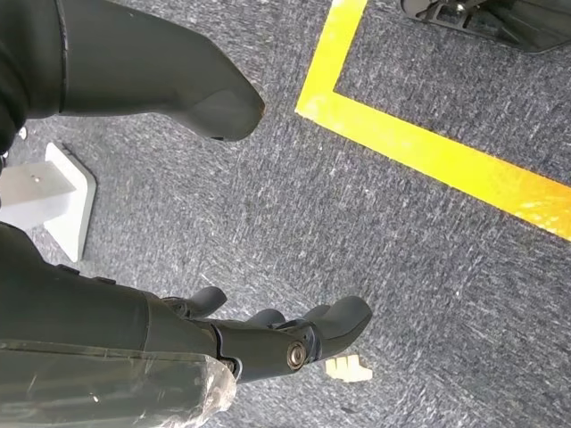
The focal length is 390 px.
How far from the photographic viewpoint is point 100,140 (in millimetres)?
974

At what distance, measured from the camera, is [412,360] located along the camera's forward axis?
569 millimetres

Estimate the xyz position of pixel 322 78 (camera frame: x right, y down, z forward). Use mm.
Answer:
(56, -210, 597)

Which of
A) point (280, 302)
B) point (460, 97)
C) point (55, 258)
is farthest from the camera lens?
point (55, 258)

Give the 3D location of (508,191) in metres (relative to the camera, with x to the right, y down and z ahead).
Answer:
(0.268, -0.027, 0.475)

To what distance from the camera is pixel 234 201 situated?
732 mm

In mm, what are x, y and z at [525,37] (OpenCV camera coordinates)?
(265, -195, 439)

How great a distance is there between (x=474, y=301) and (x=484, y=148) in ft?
0.648

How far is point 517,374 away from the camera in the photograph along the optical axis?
1.619ft

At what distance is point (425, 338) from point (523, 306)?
0.134m

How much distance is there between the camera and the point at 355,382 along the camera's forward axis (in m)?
0.627

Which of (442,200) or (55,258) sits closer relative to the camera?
(442,200)

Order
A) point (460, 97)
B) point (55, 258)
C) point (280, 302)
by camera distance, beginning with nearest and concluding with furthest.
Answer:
point (460, 97) < point (280, 302) < point (55, 258)

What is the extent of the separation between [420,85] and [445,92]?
34 mm

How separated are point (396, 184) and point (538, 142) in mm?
170

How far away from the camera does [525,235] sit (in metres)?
0.471

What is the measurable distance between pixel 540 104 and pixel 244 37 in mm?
462

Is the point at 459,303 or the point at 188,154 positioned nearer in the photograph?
the point at 459,303

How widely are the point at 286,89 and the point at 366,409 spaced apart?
537 millimetres

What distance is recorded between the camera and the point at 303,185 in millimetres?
639

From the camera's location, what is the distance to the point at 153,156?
0.856m

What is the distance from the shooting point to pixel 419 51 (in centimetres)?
51.3
